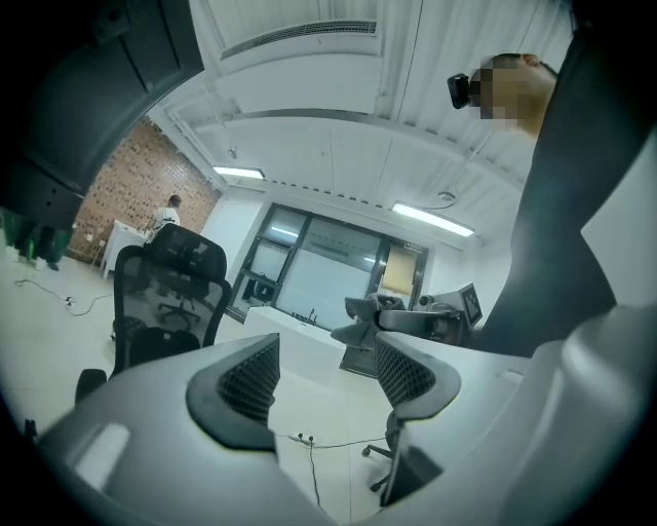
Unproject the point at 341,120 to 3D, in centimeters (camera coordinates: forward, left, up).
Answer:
(134.9, -14.2, 150.9)

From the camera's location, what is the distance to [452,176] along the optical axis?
5.127 feet

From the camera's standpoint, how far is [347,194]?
111.68 inches

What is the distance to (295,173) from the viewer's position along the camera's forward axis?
268.5 centimetres

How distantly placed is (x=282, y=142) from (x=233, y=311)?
3283 millimetres

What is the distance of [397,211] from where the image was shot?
1986mm

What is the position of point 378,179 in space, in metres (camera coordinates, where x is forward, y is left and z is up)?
(2.195, -0.778, 1.249)

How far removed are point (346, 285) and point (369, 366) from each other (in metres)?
1.596

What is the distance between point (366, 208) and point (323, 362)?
8.947 feet

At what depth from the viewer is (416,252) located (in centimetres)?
298.8

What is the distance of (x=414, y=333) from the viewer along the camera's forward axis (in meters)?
0.170

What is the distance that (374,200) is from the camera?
107.46 inches

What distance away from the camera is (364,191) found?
8.474ft

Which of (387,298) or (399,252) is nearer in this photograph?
(387,298)

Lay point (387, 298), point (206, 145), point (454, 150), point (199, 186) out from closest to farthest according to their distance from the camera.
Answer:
point (387, 298)
point (454, 150)
point (206, 145)
point (199, 186)

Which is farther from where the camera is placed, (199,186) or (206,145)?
(199,186)

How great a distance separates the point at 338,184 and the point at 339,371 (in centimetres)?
329.5
